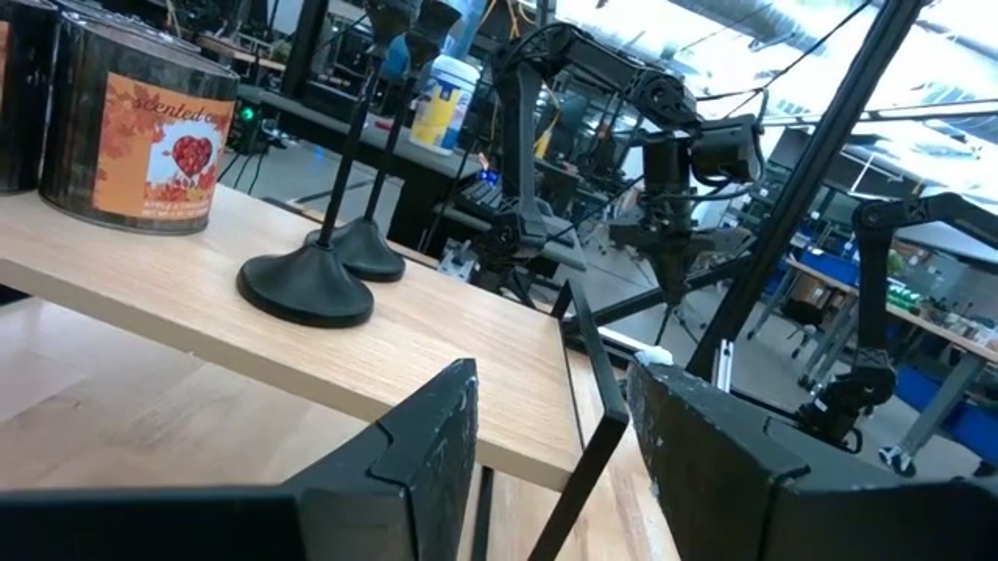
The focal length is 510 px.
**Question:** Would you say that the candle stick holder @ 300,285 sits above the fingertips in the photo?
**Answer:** Yes.

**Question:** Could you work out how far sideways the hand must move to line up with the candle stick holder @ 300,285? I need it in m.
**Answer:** Close to 0.111m to the left.

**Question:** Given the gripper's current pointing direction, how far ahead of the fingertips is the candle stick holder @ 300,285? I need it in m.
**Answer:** 0.137m from the fingertips.

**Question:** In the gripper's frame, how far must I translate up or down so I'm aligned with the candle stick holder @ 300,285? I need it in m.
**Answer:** The gripper should go 0.030m down.

